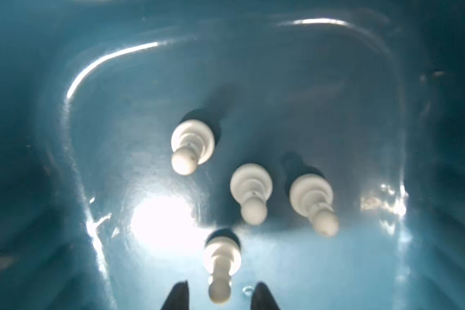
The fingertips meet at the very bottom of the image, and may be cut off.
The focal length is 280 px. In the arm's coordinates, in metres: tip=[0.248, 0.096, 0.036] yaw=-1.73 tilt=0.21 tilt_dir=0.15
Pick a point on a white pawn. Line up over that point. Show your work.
White pawn: at (222, 257)
Spot straight below the gripper: (219, 287)
Error right in the picture: about 0.001 m
Error up in the picture: about 0.001 m
Picture right, in the arm's axes = (cos(yaw), sin(yaw)) = (cos(-1.73), sin(-1.73)) = (-0.159, -0.987)
Picture up, in the arm's axes = (-sin(yaw), cos(yaw)) = (0.987, -0.159)
Move = error right * picture right + error up * picture up = 0.001 * (-0.159, -0.987) + 0.001 * (0.987, -0.159) = (0.001, -0.001) m
Target = tip + move = (0.248, 0.096) + (0.001, -0.001) = (0.249, 0.095) m
Distance to move = sqrt(0.001^2 + (-0.001)^2) = 0.001 m
Already lined up (within 0.02 m)? 0.001 < 0.02, so yes
